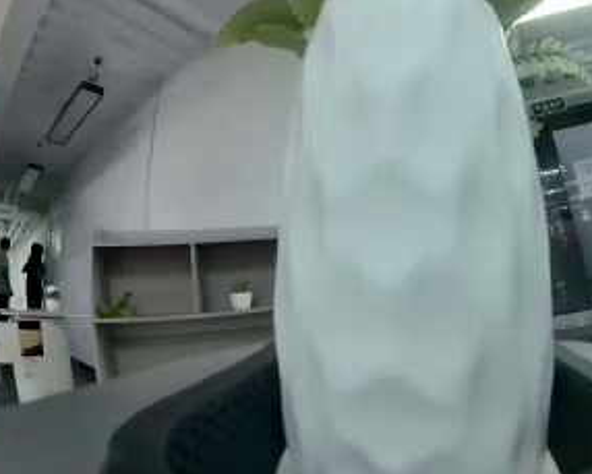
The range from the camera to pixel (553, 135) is 2.5 m.
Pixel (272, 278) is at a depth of 1.1 m.
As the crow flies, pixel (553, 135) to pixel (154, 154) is 3.9 m.
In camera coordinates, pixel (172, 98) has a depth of 2.4 m.
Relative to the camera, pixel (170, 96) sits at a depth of 2.4 m.
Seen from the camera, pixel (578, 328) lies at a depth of 2.3 m.
